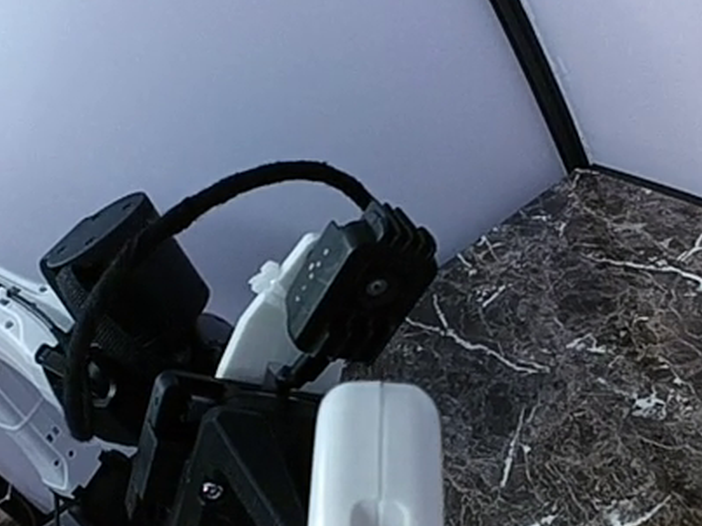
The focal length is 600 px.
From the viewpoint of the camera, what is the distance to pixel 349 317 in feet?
0.653

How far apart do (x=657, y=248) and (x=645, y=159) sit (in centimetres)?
17.7

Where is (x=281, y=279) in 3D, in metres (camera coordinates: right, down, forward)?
(-0.025, 0.006, 0.210)

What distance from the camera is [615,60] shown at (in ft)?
2.149

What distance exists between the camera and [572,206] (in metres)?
0.756

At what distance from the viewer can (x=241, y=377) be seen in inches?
8.67

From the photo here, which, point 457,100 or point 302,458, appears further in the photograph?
point 457,100

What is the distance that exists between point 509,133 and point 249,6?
1.347 feet

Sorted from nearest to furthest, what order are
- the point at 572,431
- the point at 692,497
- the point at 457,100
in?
the point at 692,497 < the point at 572,431 < the point at 457,100

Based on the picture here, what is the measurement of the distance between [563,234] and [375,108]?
0.293m

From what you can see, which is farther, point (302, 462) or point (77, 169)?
point (77, 169)

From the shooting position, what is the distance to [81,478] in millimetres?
531

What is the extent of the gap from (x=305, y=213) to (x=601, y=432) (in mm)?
470

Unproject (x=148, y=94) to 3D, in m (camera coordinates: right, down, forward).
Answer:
(-0.246, -0.205, 0.681)

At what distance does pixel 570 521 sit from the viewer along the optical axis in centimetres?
40.7

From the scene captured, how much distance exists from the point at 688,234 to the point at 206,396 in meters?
0.577

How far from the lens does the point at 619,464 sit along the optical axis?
42.3 cm

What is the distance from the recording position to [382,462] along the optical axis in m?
0.073

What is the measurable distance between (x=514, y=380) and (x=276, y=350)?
15.81 inches

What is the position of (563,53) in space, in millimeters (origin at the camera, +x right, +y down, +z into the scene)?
(289, -290, 752)

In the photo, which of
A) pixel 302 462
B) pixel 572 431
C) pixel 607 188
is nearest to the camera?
pixel 302 462

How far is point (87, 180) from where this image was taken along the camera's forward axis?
27.04 inches

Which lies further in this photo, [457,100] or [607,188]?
[457,100]
